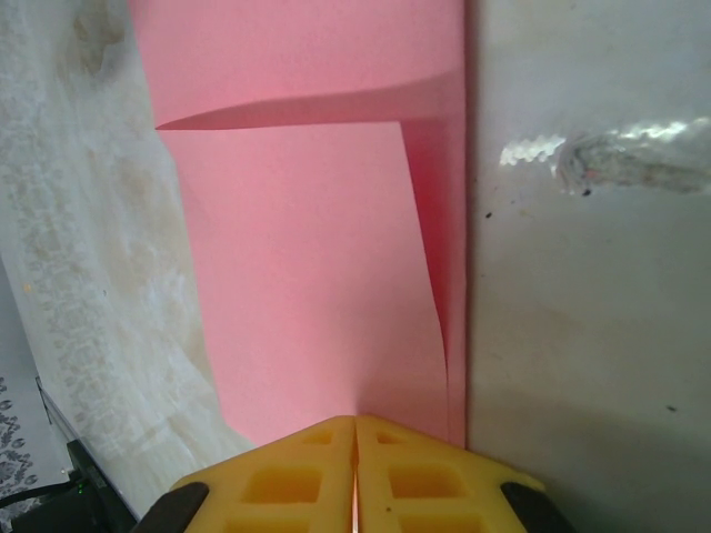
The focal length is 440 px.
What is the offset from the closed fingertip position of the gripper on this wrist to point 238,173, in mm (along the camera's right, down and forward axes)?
(-28, -58, 8)

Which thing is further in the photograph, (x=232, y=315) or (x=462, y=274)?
(x=232, y=315)

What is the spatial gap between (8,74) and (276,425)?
10.39 inches

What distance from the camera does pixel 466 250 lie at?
0.06m

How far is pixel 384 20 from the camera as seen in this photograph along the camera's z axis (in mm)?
63

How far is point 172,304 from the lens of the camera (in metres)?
0.15

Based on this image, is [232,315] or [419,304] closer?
[419,304]

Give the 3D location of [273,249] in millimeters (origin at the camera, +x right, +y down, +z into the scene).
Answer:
(-18, -5, 98)

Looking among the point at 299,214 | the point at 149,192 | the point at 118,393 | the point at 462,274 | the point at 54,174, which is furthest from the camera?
the point at 118,393

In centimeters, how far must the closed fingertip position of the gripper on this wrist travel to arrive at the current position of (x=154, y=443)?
17.4

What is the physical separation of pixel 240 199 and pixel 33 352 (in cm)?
57.4

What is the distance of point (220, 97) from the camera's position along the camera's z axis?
3.91 inches

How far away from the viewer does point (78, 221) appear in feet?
0.71

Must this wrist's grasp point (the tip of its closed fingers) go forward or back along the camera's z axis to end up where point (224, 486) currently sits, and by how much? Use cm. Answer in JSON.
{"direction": "back", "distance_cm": 3.1}

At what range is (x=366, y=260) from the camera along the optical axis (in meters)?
0.08

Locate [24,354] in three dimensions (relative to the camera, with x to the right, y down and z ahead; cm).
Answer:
(-44.5, 11.2, 58.0)

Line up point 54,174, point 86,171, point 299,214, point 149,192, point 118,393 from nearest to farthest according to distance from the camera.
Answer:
point 299,214, point 149,192, point 86,171, point 54,174, point 118,393

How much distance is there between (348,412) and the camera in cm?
9.4

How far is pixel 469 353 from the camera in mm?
69

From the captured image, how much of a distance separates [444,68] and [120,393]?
0.26 meters

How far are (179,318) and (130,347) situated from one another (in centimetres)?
7.4

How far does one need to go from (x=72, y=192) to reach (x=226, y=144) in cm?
15.6

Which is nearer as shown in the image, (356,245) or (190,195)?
(356,245)

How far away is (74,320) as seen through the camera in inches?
11.45

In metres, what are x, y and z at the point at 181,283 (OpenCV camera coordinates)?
(-0.058, 0.004, 0.144)

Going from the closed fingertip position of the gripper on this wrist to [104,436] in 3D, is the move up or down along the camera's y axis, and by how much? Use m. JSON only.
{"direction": "down", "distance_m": 0.089}

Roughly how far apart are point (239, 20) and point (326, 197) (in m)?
0.04
